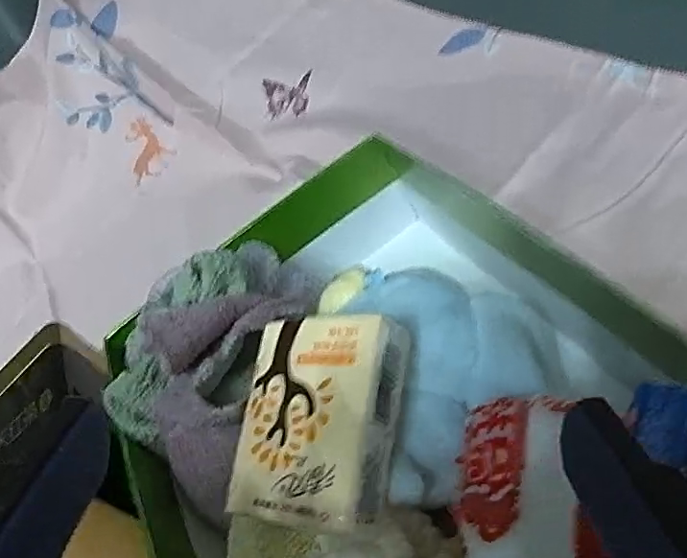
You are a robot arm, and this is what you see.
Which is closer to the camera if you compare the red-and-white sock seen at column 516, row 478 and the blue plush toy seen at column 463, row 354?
red-and-white sock
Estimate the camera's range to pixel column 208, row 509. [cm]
25.1
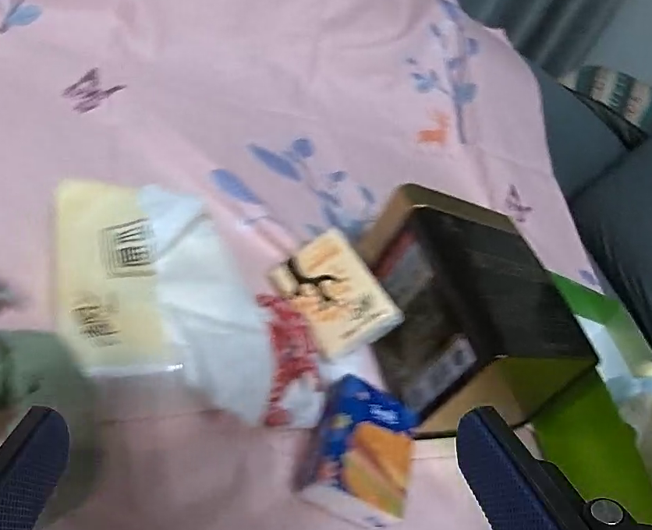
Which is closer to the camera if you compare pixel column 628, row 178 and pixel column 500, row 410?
pixel column 500, row 410
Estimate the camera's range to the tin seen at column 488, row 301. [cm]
26.2
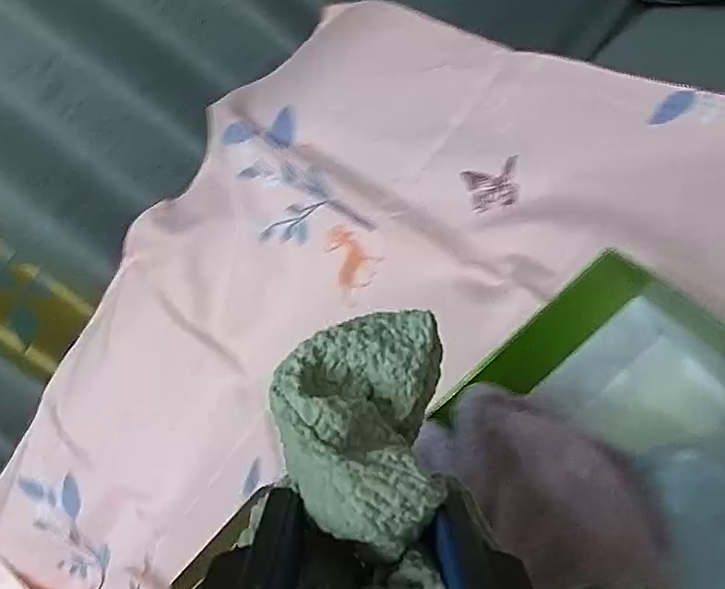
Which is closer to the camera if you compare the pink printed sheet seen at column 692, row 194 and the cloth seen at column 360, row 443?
cloth
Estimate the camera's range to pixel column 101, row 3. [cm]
90.2
